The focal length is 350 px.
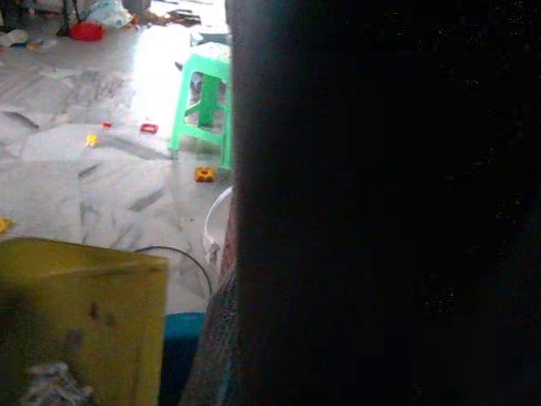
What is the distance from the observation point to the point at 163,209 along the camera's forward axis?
1139mm

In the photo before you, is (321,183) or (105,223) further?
(105,223)

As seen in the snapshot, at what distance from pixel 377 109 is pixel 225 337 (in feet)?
0.210

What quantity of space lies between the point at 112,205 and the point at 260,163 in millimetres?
1176

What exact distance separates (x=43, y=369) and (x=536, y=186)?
1.942 feet

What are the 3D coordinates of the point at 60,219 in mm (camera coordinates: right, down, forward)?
(-621, 48, 1032)

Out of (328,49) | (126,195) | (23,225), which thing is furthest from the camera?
(126,195)

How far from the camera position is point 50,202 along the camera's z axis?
1.081 metres

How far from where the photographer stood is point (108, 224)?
1049 mm

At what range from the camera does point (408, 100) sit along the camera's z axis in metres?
0.048

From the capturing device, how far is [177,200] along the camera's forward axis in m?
1.184

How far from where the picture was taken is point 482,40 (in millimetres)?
46

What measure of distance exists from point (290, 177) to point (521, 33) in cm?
3.6

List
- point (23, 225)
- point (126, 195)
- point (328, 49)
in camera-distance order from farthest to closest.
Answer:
point (126, 195), point (23, 225), point (328, 49)

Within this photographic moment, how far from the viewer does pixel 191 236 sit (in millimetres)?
1072

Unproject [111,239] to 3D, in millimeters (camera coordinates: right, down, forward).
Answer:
(-458, 105, 1008)

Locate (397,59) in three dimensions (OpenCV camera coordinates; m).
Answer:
(0.017, -0.019, 0.046)

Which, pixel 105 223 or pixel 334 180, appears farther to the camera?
pixel 105 223

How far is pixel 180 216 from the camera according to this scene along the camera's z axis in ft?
3.699

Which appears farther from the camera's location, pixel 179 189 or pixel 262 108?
pixel 179 189

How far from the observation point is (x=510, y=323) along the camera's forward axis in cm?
6.2

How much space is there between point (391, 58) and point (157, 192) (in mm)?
1222

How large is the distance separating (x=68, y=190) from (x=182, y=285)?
0.534 m
